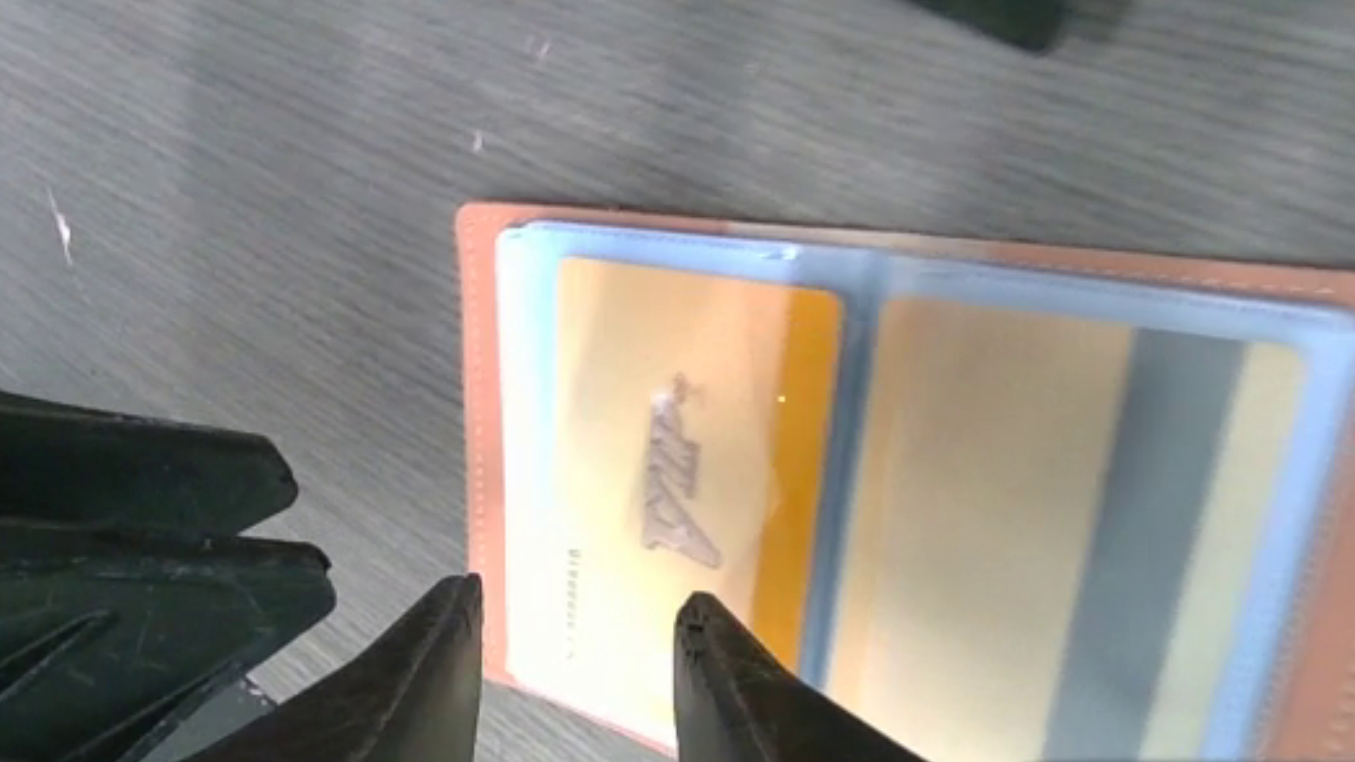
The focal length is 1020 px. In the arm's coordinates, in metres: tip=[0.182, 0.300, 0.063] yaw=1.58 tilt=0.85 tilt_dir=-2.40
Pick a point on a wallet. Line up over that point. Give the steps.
Wallet: pixel (1068, 506)
Spot straight below the gripper: (726, 532)
Gap right in the picture ~ 0.056 m
Gap up in the picture ~ 0.015 m
Picture right, in the arm's axes = (cos(yaw), sin(yaw)) = (cos(1.58), sin(1.58)) = (-0.009, 1.000)
Picture up, in the arm's axes = (-sin(yaw), cos(yaw)) = (-1.000, -0.009)
Move = gap right * picture right + gap up * picture up = 0.056 * (-0.009, 1.000) + 0.015 * (-1.000, -0.009) = (-0.016, 0.056) m
New position = tip + move = (0.182, 0.300) + (-0.016, 0.056) = (0.166, 0.356) m
Length of the move = sqrt((-0.016)**2 + 0.056**2) = 0.058 m
Lined up already (within 0.02 m)? 0.058 >= 0.02, so no
